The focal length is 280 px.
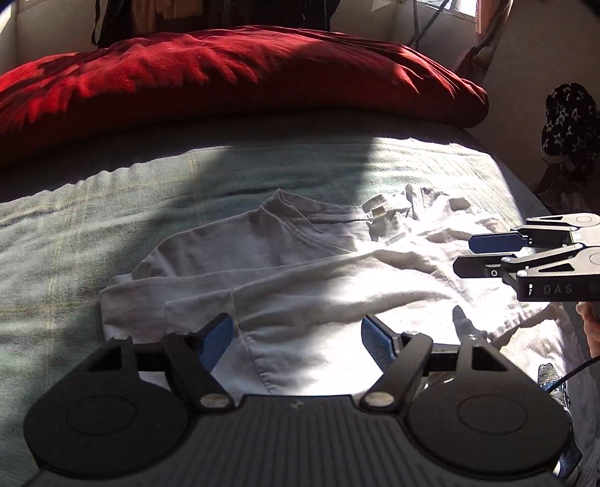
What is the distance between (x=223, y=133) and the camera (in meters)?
0.365

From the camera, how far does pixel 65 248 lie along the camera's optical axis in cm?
20.5

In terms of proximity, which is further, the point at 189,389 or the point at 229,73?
the point at 229,73

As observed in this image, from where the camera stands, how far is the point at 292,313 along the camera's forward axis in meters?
0.196

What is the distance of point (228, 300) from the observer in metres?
0.194

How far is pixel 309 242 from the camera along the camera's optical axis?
246 millimetres

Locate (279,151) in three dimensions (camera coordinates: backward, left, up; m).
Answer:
(-0.350, 0.022, 0.133)

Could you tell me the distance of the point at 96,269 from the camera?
19.9cm

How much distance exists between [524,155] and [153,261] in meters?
1.738

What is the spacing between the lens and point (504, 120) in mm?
1174

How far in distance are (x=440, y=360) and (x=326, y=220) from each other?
0.647 ft

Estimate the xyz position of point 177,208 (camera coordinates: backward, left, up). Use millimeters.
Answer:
(-259, 118, 45)

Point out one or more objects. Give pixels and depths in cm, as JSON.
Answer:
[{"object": "white T-shirt", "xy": [319, 277], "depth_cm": 22.0}, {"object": "grey-green blanket", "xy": [75, 224], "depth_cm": 22.8}]

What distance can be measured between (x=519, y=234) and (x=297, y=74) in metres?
0.395

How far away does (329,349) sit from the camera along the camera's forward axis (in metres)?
0.182

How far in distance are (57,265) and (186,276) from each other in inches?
5.61

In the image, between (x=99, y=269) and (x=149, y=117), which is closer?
(x=99, y=269)

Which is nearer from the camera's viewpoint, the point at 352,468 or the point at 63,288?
the point at 352,468
